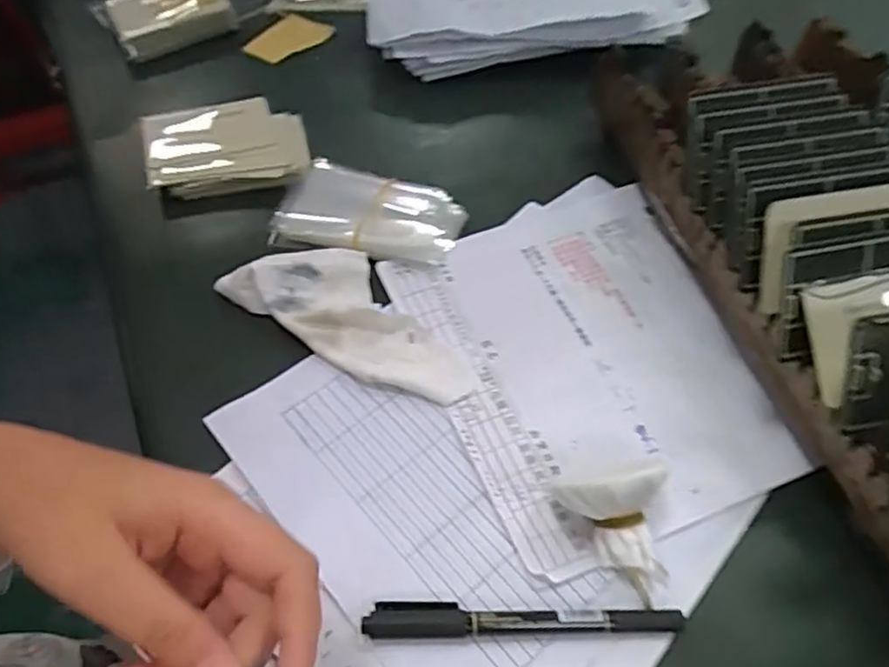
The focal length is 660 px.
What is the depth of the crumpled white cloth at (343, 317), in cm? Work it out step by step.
Edge pixels: (255, 259), (471, 392)
True size parallel to the image plane: about 14.5 cm
Size in pixels = sqrt((471 - 255)^2 + (392 - 259)^2) = 254 px
Distance from the camera = focal length * true size / size in pixels = 660 * 14.5 / 254 = 37.7 cm
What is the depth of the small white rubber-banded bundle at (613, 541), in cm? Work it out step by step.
Edge pixels: (649, 457), (648, 608)
True size parallel to the image plane: about 6.6 cm
Size in pixels = sqrt((649 - 648)^2 + (608 - 457)^2) = 151 px
Distance from the camera = focal length * true size / size in pixels = 660 * 6.6 / 151 = 28.8 cm
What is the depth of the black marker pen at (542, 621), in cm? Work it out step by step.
Edge pixels: (361, 621), (685, 621)
True size parallel to the image plane: about 14.2 cm
Size in pixels = 685 - 361 = 324 px
Distance from the camera = focal length * true size / size in pixels = 660 * 14.2 / 324 = 28.9 cm
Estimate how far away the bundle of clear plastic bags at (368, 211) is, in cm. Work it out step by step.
Edge pixels: (283, 199), (465, 223)
True size parallel to the image plane: about 11.7 cm
Size in pixels = sqrt((465 - 283)^2 + (223 - 199)^2) = 184 px
Distance from the camera = focal length * true size / size in pixels = 660 * 11.7 / 184 = 42.0 cm
